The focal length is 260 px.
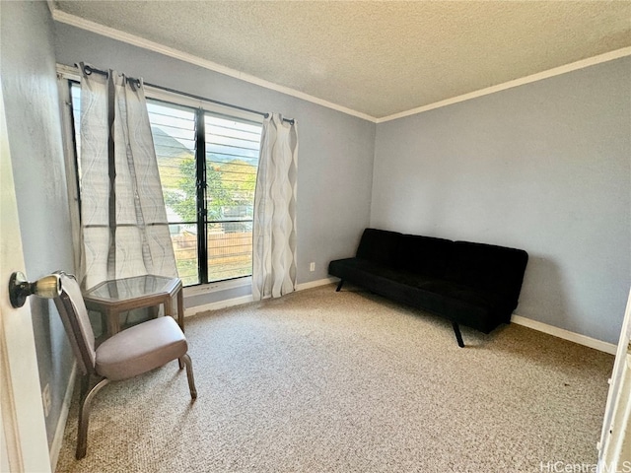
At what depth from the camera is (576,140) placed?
223cm

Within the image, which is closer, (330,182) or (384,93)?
(384,93)

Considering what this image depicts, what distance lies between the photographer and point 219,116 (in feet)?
8.41

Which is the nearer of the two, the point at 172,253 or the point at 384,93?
the point at 172,253

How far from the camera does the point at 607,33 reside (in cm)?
182

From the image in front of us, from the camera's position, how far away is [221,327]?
240 centimetres

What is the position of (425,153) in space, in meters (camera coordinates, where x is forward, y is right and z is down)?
(3.25, 1.36, -1.03)

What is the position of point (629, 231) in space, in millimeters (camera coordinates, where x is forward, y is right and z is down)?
(2027, 2417, -42)

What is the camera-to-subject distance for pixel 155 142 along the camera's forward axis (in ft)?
7.41

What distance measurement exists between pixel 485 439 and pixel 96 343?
7.30ft

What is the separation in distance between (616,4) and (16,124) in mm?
3153

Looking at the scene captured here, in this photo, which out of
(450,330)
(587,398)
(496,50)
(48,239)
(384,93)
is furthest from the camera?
(384,93)

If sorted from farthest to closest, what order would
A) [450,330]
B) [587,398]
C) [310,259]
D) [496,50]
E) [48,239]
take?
[310,259], [450,330], [496,50], [587,398], [48,239]

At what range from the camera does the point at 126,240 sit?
6.88 feet

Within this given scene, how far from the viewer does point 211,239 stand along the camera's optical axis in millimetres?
2664

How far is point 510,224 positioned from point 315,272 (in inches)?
87.2

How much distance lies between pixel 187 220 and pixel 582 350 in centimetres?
360

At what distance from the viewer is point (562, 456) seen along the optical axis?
4.11ft

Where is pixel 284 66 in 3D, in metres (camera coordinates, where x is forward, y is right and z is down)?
(2.41, -0.28, -1.56)

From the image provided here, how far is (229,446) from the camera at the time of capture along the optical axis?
4.17 feet

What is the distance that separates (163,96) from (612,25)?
10.8ft

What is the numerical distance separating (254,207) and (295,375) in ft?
5.48
